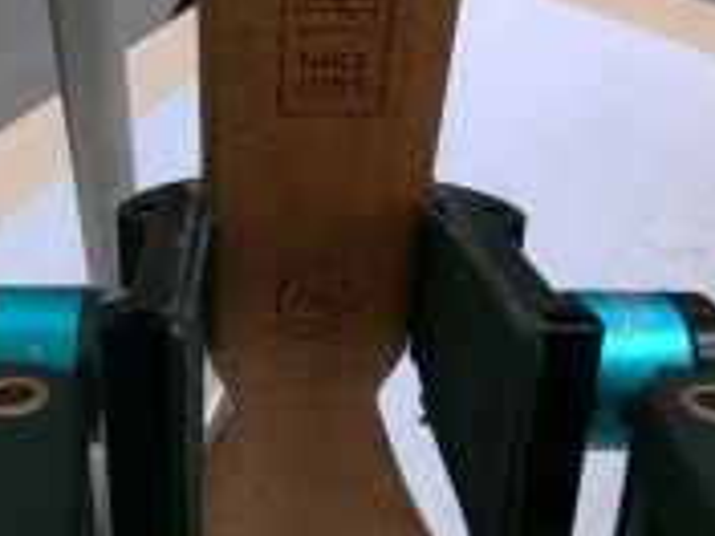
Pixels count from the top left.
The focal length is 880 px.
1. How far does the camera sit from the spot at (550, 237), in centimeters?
About 47.9 cm
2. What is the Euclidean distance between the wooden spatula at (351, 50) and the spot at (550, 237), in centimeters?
About 40.5 cm
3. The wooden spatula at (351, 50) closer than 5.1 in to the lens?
Yes
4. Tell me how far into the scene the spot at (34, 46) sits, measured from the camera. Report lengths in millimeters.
About 1602 mm
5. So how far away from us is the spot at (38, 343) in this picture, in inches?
About 3.0 in
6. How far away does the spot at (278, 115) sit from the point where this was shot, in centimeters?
About 8.8 cm
